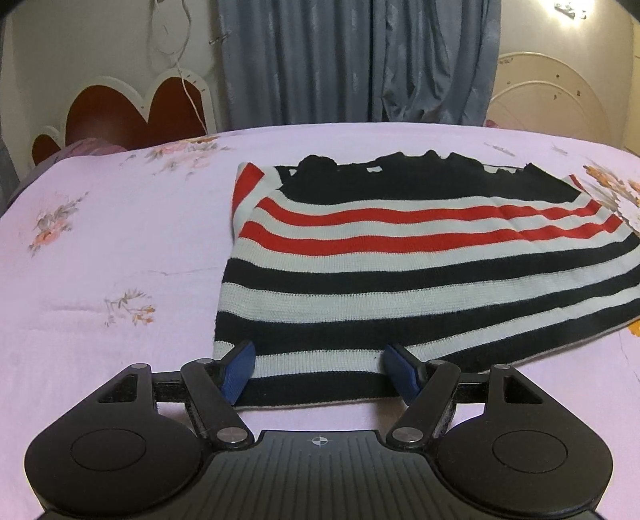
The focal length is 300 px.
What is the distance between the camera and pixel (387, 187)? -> Somewhere near 11.1 inches.
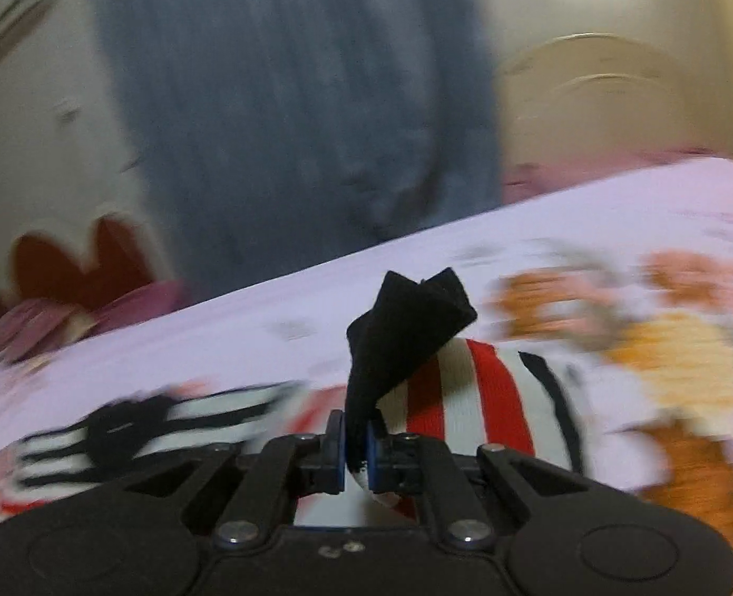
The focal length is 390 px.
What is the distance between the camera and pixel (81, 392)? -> Somewhere near 16.0 inches.
